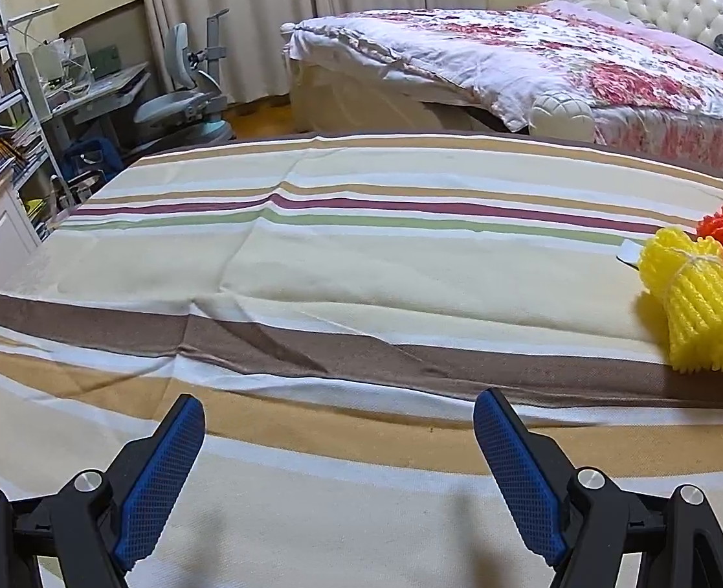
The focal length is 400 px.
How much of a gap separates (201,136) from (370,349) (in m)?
2.146

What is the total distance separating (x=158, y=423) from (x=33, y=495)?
0.262 feet

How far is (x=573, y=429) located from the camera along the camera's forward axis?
137 mm

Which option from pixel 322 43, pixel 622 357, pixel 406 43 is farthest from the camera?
pixel 322 43

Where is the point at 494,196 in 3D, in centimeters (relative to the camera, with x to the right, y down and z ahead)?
(9.4, -6.8, 26.3)

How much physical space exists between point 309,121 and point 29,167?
136.5 cm

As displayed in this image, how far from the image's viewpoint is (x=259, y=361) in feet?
0.577

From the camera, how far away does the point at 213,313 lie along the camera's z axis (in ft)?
0.653

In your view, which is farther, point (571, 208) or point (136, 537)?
point (571, 208)

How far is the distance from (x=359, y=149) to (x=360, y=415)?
0.256m

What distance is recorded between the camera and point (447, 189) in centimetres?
27.4

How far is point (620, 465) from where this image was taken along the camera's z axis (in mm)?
122

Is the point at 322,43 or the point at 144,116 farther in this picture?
the point at 144,116

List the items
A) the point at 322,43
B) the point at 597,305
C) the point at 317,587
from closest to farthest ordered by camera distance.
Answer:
the point at 317,587, the point at 597,305, the point at 322,43

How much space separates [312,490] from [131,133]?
2618mm

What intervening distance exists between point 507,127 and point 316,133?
0.286 m

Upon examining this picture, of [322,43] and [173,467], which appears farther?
[322,43]

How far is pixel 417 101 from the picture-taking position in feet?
2.391

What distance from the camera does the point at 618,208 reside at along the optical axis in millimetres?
246

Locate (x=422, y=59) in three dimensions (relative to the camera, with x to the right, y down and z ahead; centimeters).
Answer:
(12.4, -45.0, 66.6)

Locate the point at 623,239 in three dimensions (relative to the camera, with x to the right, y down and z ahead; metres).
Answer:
(0.174, -0.036, 0.220)

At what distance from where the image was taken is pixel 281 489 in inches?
5.17

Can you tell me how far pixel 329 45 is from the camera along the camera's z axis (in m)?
1.134
